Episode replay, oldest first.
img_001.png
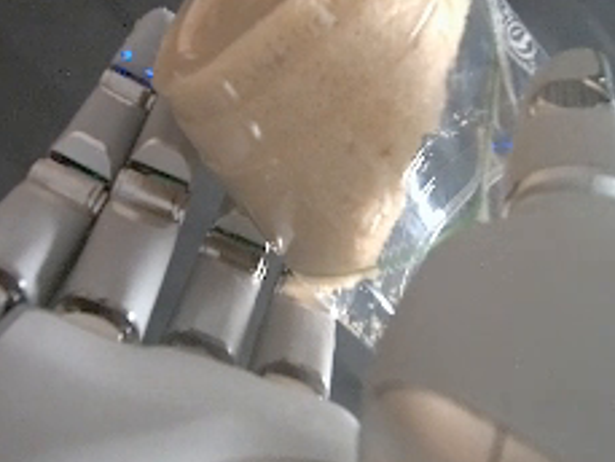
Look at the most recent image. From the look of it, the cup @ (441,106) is 9.7 centimeters from the camera.
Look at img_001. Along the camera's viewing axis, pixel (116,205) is 10.8 centimeters out.
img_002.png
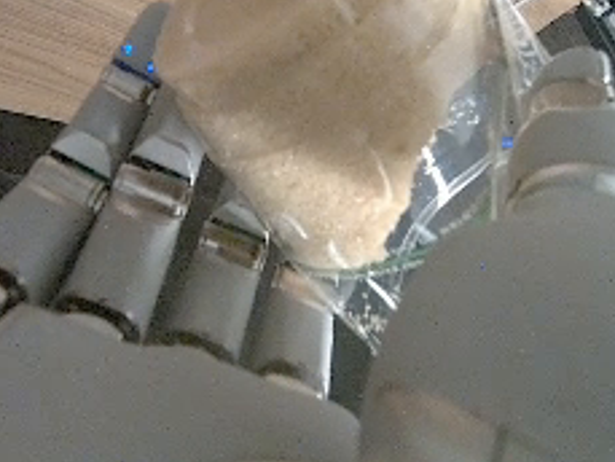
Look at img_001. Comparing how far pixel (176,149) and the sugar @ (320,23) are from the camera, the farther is pixel (176,149).
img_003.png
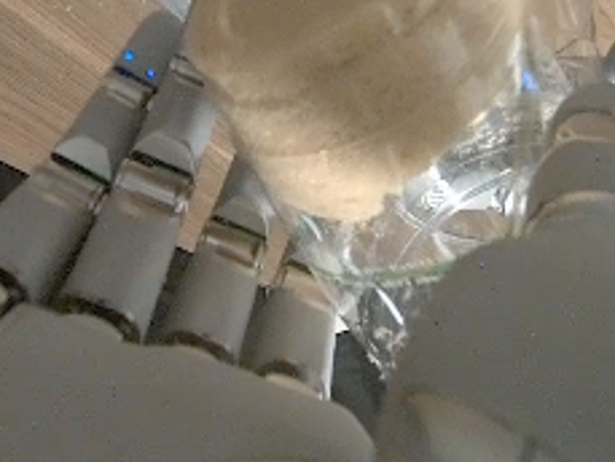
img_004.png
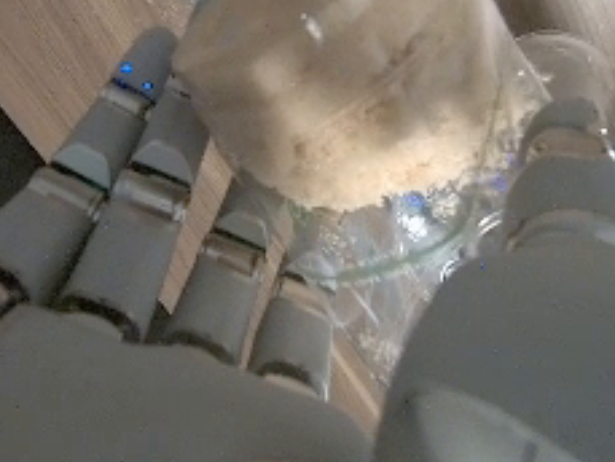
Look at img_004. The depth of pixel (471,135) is 10.7 centimeters.
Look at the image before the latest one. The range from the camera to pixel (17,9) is 44.4 centimeters.
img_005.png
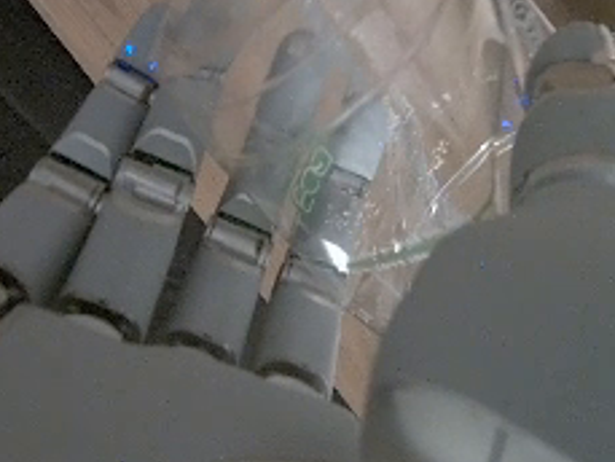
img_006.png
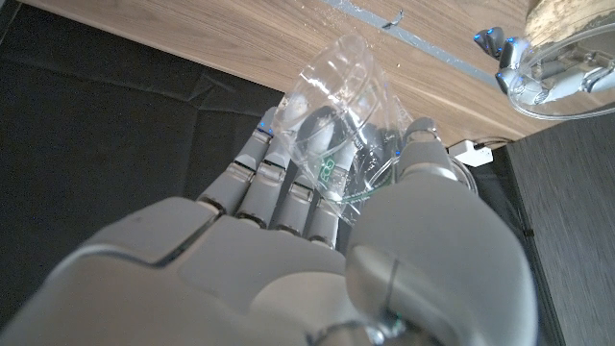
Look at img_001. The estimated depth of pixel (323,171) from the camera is 10.0 centimeters.
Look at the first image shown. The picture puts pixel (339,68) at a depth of 9.0 centimeters.
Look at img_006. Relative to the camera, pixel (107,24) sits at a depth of 47.8 centimeters.
